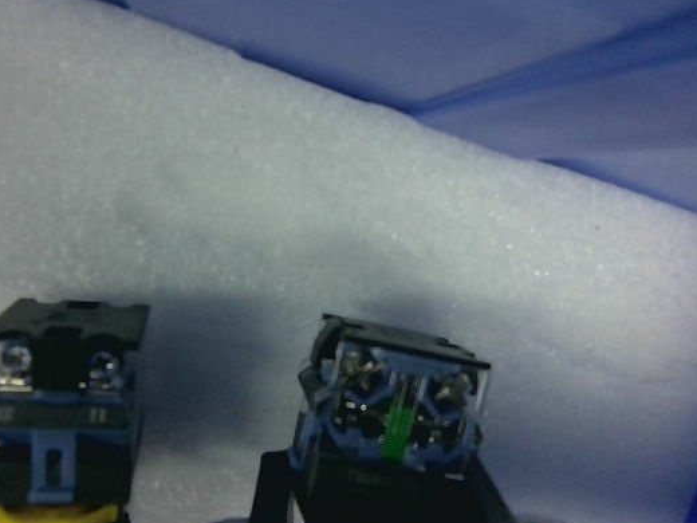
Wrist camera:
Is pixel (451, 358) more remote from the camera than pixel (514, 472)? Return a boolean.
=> false
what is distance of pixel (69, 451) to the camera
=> about 11.7cm
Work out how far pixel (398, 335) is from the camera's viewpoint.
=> about 13.9cm
